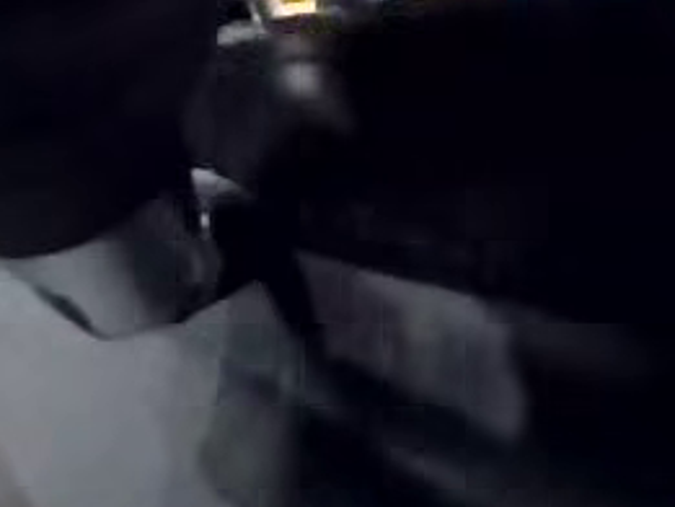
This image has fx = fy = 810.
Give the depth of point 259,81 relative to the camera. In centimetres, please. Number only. 10.1
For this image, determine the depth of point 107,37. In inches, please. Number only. 2.6
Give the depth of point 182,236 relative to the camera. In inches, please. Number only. 4.0
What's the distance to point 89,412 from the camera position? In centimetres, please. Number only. 12.3
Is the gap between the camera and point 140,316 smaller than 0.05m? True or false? False
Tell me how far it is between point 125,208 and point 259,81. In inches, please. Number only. 1.0
